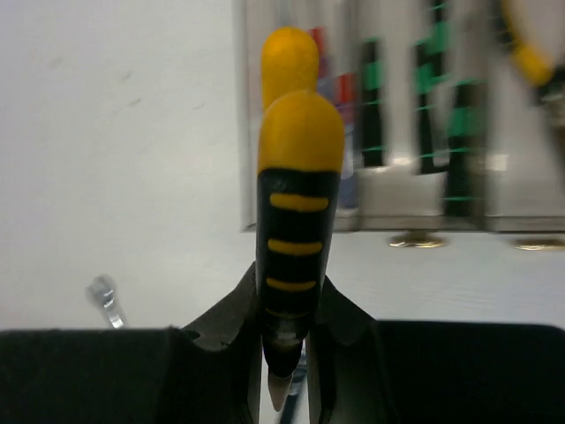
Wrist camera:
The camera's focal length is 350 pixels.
<question>What's the camera's distance to point (234,64)?
a: 307 millimetres
b: 538 millimetres</question>
<answer>a</answer>
<question>What's the camera's distance to point (413,91)?
a: 270 millimetres
b: 142 millimetres
c: 514 millimetres</question>
<answer>a</answer>
<question>What's the camera's distance to point (461,52)?
a: 31 millimetres
b: 127 millimetres
c: 258 millimetres
d: 62 millimetres</question>
<answer>c</answer>
<question>What's the camera's distance to point (116,21)?
a: 333 millimetres
b: 77 millimetres
c: 160 millimetres</question>
<answer>a</answer>
<question>What's the camera's distance to point (278,157)?
a: 59 millimetres
b: 27 millimetres
c: 13 millimetres</question>
<answer>a</answer>
